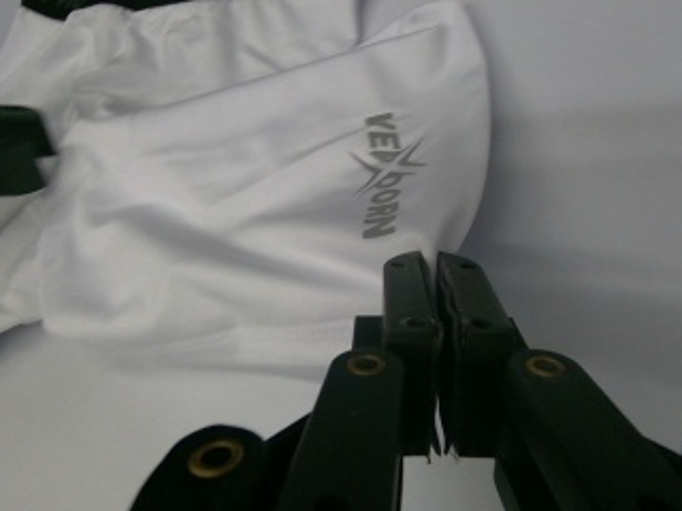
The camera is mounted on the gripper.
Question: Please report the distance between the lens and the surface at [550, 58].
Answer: 14.4cm

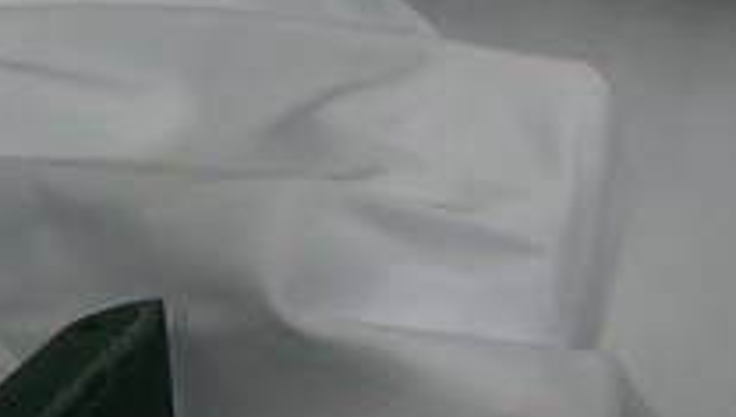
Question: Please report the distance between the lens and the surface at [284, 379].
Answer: 9.2cm

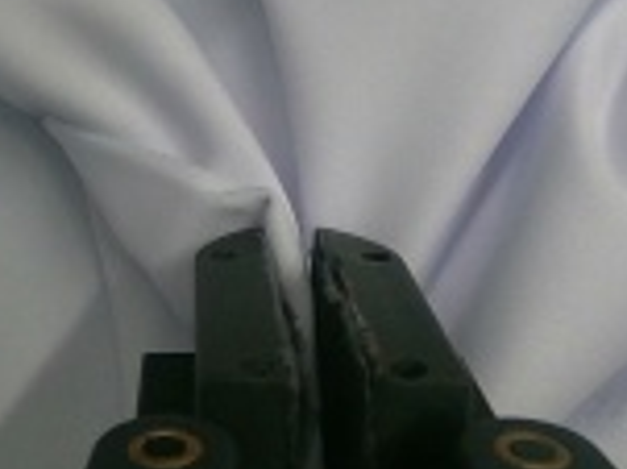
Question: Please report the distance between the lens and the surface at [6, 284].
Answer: 11.4cm

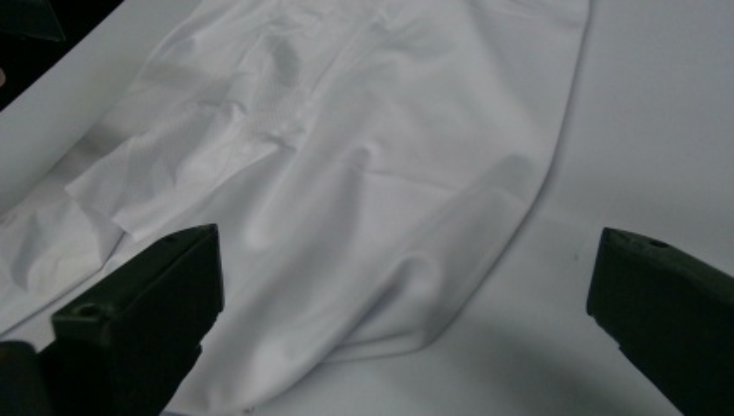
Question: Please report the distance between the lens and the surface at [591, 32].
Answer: 18.7cm

